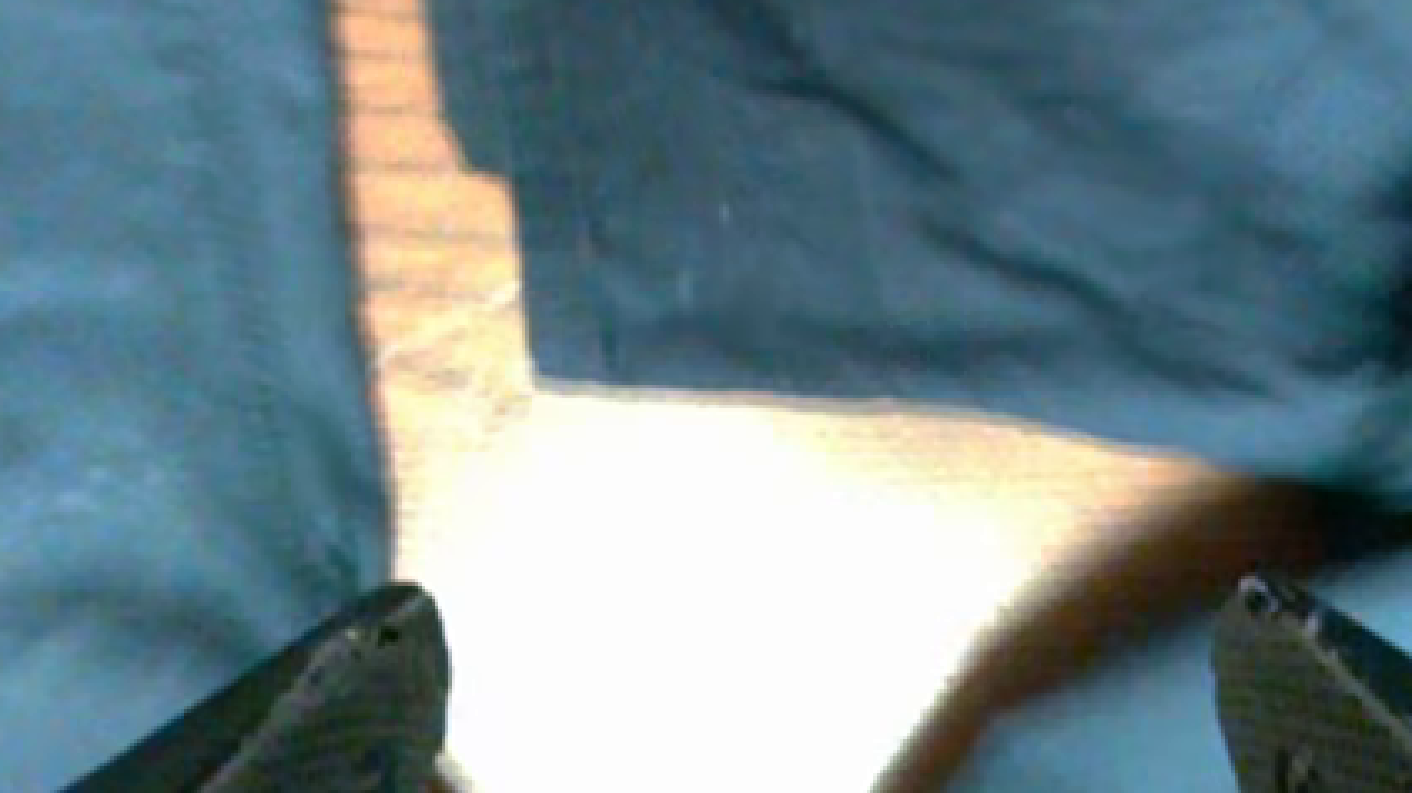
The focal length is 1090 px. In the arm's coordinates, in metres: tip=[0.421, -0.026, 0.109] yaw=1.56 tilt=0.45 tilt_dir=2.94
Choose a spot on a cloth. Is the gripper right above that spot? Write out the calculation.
Cloth: at (71, 503)
Where the gripper would land: (776, 418)
Error right in the picture ≈ -0.115 m
Error up in the picture ≈ -0.010 m
Picture right, in the arm's axes = (cos(yaw), sin(yaw)) = (cos(1.56), sin(1.56)) = (0.011, 1.000)
Picture up, in the arm's axes = (-sin(yaw), cos(yaw)) = (-1.000, 0.011)
Move = error right × picture right + error up × picture up = -0.115 × (0.011, 1.000) + (-0.010) × (-1.000, 0.011) = (0.009, -0.115) m
Target = tip + move = (0.421, -0.026) + (0.009, -0.115) = (0.430, -0.141) m
Distance to move = √(0.009² + (-0.115)²) = 0.115 m
Lined up (within 0.02 m)? 0.115 ≥ 0.02, so no
